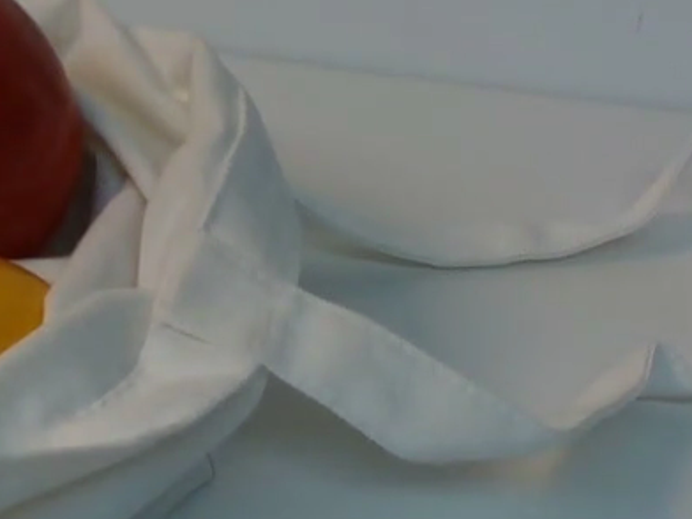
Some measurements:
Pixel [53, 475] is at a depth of 10 in.
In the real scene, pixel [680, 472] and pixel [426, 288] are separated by 4 in, point to point.
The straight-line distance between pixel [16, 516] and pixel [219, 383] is 2 in.
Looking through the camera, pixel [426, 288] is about 18 in away.
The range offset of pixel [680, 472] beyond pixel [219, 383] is 4 in.
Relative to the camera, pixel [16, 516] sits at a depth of 10 in.
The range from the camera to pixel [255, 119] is 14 in.
